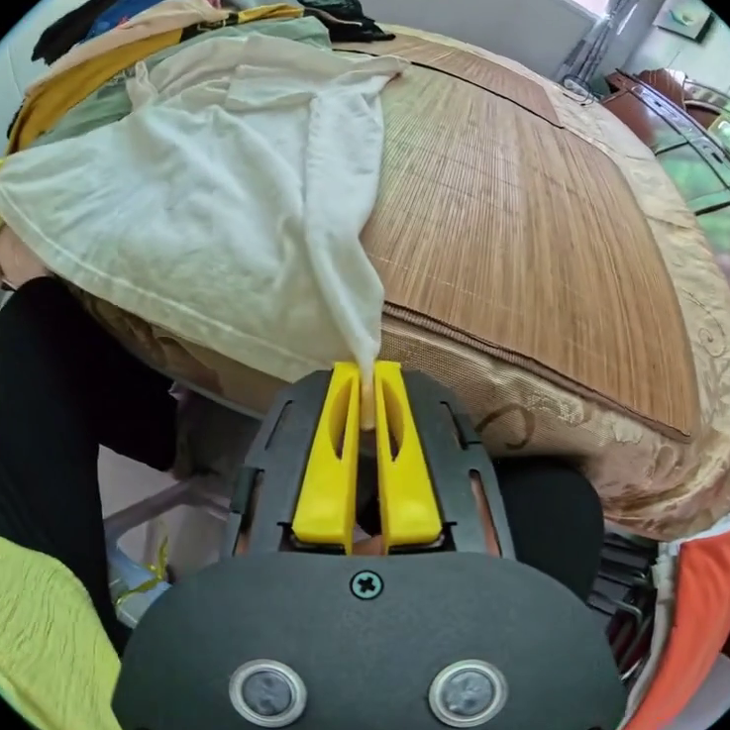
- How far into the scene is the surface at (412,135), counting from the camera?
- Approximately 0.291 m.
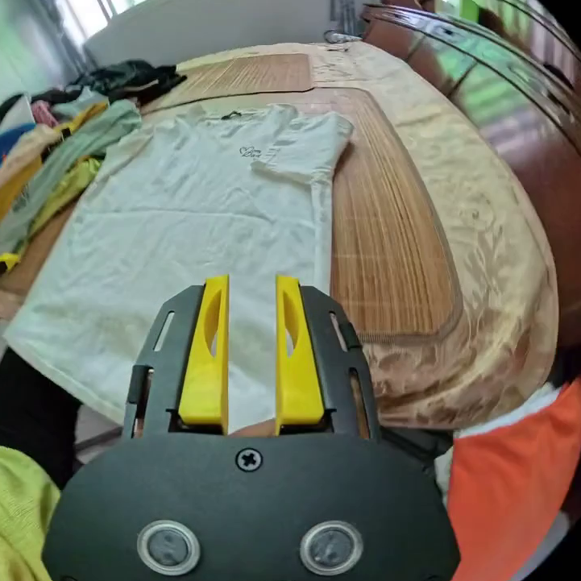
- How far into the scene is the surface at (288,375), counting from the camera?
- Approximately 0.072 m.
